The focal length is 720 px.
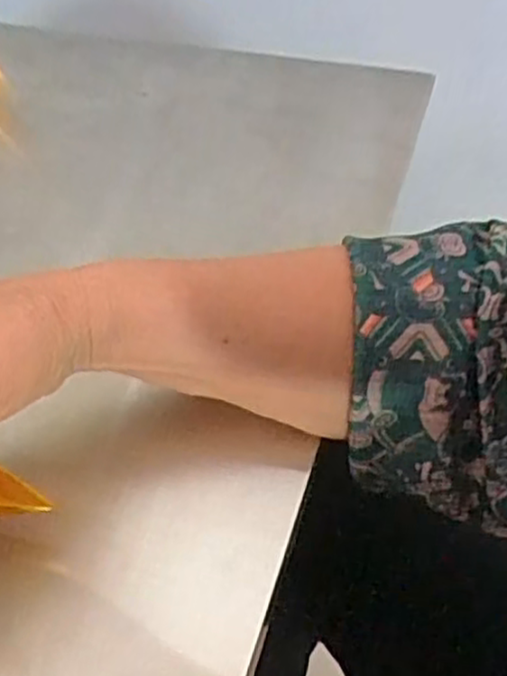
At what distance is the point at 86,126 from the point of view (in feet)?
1.695

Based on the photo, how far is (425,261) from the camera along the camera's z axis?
335 mm

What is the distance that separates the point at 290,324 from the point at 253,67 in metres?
0.289

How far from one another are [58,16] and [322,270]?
2.280ft

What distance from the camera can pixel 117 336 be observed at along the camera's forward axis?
294mm

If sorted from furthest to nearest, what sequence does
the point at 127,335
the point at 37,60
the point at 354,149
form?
1. the point at 37,60
2. the point at 354,149
3. the point at 127,335

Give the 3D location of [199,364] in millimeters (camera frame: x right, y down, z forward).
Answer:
(-24, 13, 314)

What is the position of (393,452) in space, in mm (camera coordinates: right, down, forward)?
(64, 55, 343)

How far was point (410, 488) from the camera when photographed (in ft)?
1.173

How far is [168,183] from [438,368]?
0.232m

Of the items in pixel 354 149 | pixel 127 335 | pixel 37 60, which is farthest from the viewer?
pixel 37 60

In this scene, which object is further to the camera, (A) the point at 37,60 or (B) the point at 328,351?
(A) the point at 37,60

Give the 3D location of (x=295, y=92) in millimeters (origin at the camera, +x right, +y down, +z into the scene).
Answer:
(24, -162, 530)

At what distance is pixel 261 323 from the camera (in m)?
0.312

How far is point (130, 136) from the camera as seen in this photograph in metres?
0.502

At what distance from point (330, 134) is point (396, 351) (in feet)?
0.755

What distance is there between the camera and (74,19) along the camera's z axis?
86.7cm

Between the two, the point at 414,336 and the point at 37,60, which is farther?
the point at 37,60

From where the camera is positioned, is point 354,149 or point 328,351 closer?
point 328,351

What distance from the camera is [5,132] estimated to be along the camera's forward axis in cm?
52.9

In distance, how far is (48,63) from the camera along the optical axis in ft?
1.877

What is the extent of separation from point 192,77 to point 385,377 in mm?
304

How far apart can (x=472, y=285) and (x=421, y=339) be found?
3.3 centimetres
